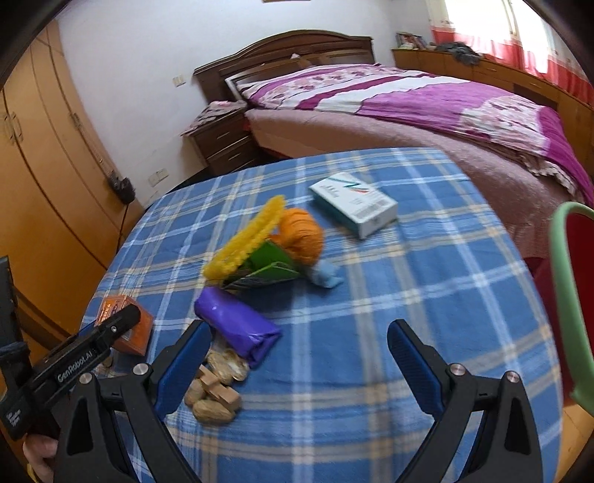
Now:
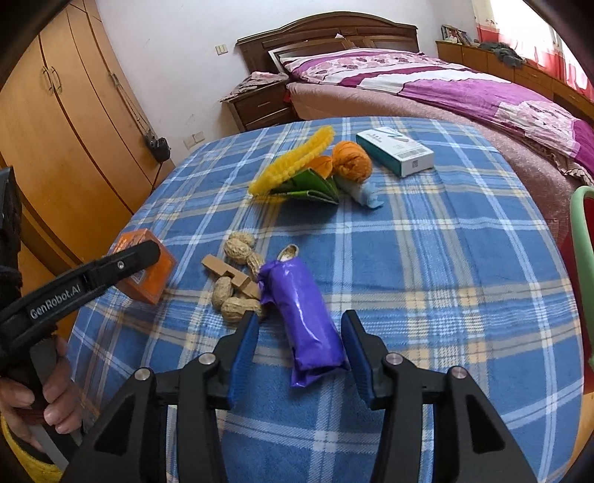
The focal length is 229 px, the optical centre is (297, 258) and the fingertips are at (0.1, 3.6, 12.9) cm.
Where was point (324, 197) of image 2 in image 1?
[278, 281]
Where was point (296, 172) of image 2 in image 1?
[248, 255]
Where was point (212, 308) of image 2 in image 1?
[185, 406]
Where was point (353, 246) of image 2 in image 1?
[311, 338]
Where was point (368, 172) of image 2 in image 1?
[318, 252]
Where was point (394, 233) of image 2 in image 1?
[353, 318]
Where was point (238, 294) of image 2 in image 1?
[207, 397]
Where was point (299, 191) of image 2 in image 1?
[253, 277]
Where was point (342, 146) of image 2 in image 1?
[291, 219]
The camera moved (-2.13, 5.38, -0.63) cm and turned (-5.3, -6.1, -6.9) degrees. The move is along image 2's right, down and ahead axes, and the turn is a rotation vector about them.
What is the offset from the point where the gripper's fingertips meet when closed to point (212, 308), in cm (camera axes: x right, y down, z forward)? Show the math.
Same point in image 1: (185, 406)
Lens distortion: too large to triangulate
Depth by eye ≈ 16.4 cm
Right of the camera ≈ -6.6 cm
Down from the camera ≈ 3.8 cm
From the fingertips = (right, down, depth) − fingertips = (-6.6, 3.8, 16.4) − (0.1, 3.6, 12.9) = (-6.7, 0.2, 3.5) cm
Would the fingertips close on that exact spot? no
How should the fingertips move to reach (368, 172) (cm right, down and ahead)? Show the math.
Same point in image 1: (318, 252)
Lens distortion: too large to triangulate
Depth by eye ≈ 17.5 cm
Right of the camera ≈ 5.9 cm
Down from the camera ≈ -7.1 cm
From the fingertips = (right, down, depth) − fingertips = (5.9, -7.1, 17.5) − (0.1, 3.6, 12.9) = (5.8, -10.7, 4.6) cm
Would the fingertips close on that exact spot? no
